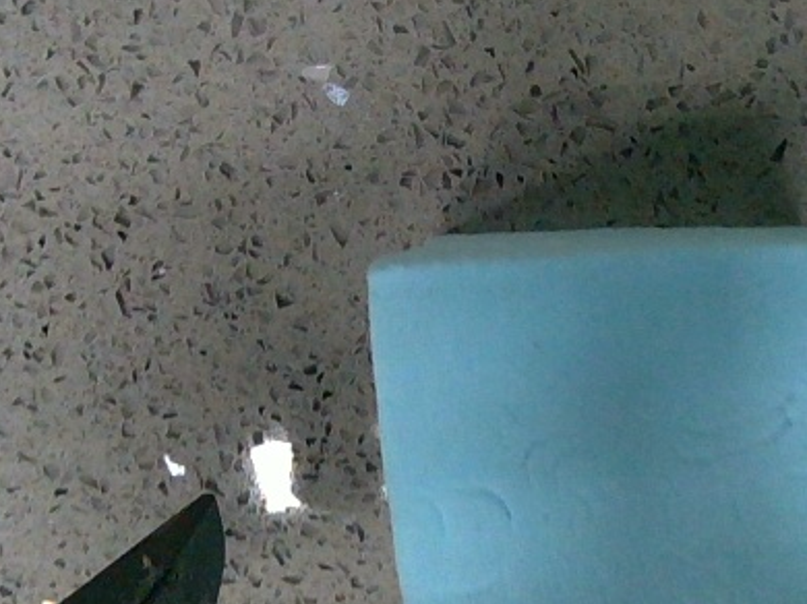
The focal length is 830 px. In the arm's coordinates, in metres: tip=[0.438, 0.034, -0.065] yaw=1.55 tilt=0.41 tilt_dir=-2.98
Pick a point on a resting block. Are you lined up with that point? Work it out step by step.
Resting block: pixel (696, 458)
Spot straight below the gripper: (543, 517)
Offset right in the picture ≈ 0.013 m
Offset up in the picture ≈ 0.014 m
Picture right, in the arm's axes = (cos(yaw), sin(yaw)) = (cos(1.55), sin(1.55)) = (0.021, 1.000)
Picture up, in the arm's axes = (-sin(yaw), cos(yaw)) = (-1.000, 0.021)
Move = offset right · picture right + offset up · picture up = 0.013 · (0.021, 1.000) + 0.014 · (-1.000, 0.021) = (-0.014, 0.013) m
Goal = tip + move = (0.438, 0.034) + (-0.014, 0.013) = (0.424, 0.047) m
Length of the move = √((-0.014)² + 0.013²) = 0.019 m
Lined up (within 0.02 m)? 0.019 < 0.02, so yes
